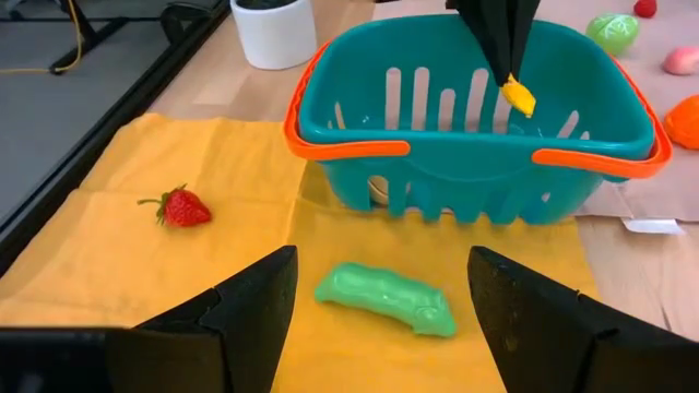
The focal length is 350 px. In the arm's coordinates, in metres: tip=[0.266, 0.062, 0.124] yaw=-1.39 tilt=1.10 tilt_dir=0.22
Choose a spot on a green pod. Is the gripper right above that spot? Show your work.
Green pod: at (384, 299)
Where the gripper would land: (385, 381)
Gap right in the picture ≈ 0.001 m
Gap up in the picture ≈ 0.041 m
Picture right, in the arm's axes = (cos(yaw), sin(yaw)) = (cos(-1.39), sin(-1.39)) = (0.180, -0.984)
Picture up, in the arm's axes = (-sin(yaw), cos(yaw)) = (0.984, 0.180)
Move = gap right · picture right + gap up · picture up = 0.001 · (0.180, -0.984) + 0.041 · (0.984, 0.180) = (0.041, 0.006) m
Target = tip + move = (0.266, 0.062) + (0.041, 0.006) = (0.307, 0.068) m
Distance to move = √(0.041² + 0.006²) = 0.041 m
Lined up (within 0.02 m)? 0.041 ≥ 0.02, so no
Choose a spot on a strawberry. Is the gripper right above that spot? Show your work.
Strawberry: at (184, 205)
Where the gripper would land: (385, 381)
Gap right in the picture ≈ -0.150 m
Gap up in the picture ≈ 0.123 m
Picture right, in the arm's axes = (cos(yaw), sin(yaw)) = (cos(-1.39), sin(-1.39)) = (0.180, -0.984)
Picture up, in the arm's axes = (-sin(yaw), cos(yaw)) = (0.984, 0.180)
Move = gap right · picture right + gap up · picture up = -0.150 · (0.180, -0.984) + 0.123 · (0.984, 0.180) = (0.094, 0.170) m
Target = tip + move = (0.266, 0.062) + (0.094, 0.170) = (0.360, 0.232) m
Distance to move = √(0.094² + 0.170²) = 0.194 m
Lined up (within 0.02 m)? 0.194 ≥ 0.02, so no
